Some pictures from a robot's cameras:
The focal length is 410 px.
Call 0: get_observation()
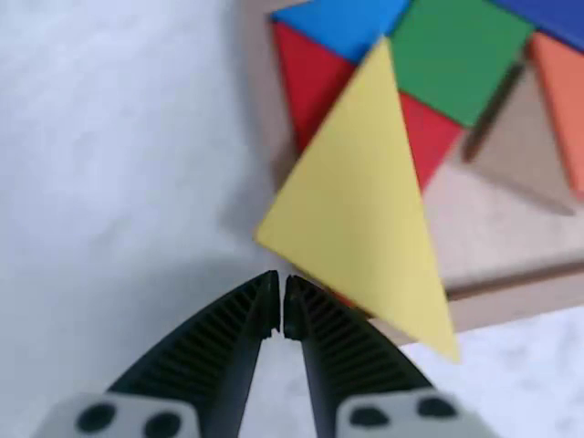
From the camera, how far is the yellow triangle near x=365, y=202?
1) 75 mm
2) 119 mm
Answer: 2) 119 mm
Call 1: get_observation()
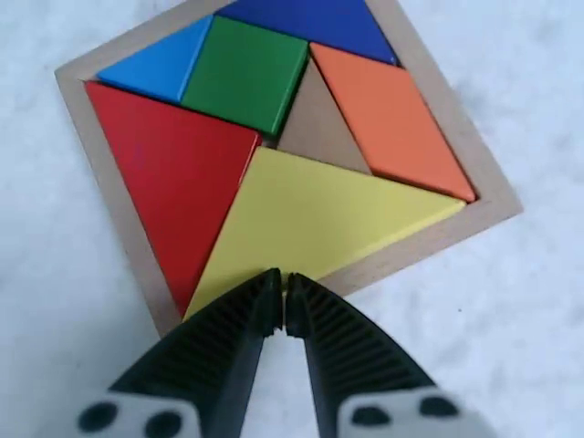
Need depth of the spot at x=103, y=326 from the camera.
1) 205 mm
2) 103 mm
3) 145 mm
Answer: 3) 145 mm
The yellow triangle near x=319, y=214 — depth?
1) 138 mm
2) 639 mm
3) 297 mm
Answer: 1) 138 mm
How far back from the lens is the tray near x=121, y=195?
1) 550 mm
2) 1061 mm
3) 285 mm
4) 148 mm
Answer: 4) 148 mm
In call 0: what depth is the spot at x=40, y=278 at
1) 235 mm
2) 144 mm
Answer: 2) 144 mm
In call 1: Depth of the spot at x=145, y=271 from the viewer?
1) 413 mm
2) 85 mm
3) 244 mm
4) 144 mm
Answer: 4) 144 mm
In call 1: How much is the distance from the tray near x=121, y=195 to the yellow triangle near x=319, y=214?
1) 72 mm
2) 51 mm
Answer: 1) 72 mm
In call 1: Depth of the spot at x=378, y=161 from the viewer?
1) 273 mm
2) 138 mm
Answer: 2) 138 mm
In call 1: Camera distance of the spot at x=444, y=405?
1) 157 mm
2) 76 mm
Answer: 2) 76 mm
